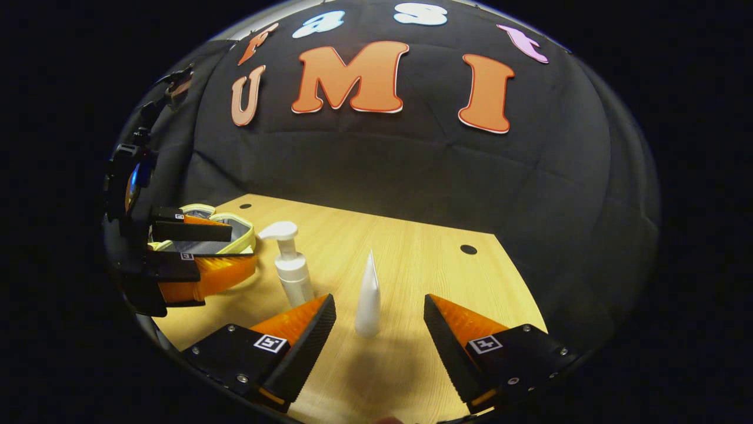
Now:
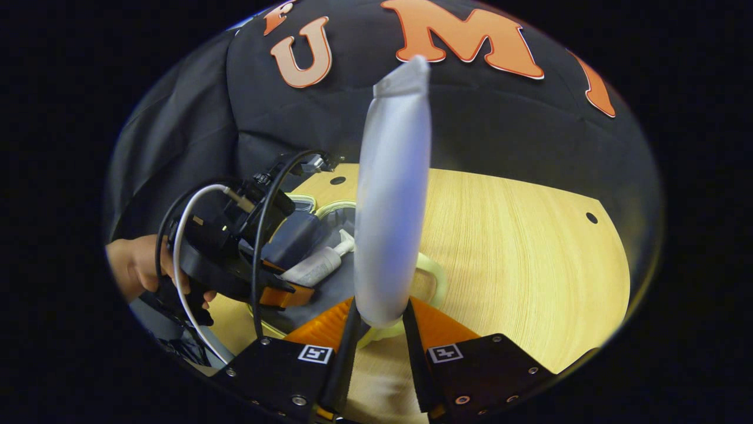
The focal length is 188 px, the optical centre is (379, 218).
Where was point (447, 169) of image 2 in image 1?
[328, 206]
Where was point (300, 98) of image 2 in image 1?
[236, 134]
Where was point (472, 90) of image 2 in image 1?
[337, 135]
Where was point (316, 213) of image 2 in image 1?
[209, 219]
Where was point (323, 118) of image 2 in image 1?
[245, 154]
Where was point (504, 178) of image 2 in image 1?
[372, 213]
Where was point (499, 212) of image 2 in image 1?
[340, 238]
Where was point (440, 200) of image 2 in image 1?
[297, 225]
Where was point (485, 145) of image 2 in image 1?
[348, 182]
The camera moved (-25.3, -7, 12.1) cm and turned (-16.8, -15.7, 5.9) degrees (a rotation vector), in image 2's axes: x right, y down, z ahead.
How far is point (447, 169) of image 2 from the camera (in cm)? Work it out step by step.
Same point in image 1: (328, 206)
Lens distortion: too large to triangulate
Depth by eye: about 55.4 cm
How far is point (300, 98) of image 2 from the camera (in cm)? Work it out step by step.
Same point in image 1: (236, 134)
Lens distortion: too large to triangulate
Depth by eye: about 46.3 cm
